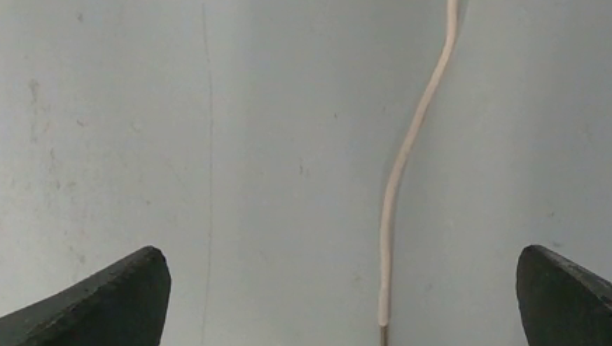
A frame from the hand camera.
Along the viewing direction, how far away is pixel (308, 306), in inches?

Roughly 14.8 inches.

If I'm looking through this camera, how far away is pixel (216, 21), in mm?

Roughly 396 millimeters.

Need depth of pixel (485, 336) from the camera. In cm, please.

Roughly 32.4 centimeters.

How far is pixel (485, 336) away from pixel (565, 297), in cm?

Roughly 22.6 centimeters.

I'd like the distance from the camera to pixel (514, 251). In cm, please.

Roughly 31.4 centimeters.

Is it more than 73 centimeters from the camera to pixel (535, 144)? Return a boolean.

False

